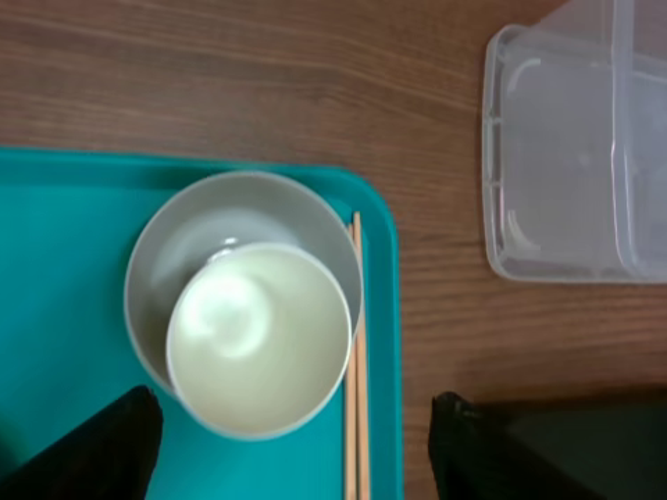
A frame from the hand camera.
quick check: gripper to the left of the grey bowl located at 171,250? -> no
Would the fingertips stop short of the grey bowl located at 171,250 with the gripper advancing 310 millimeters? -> no
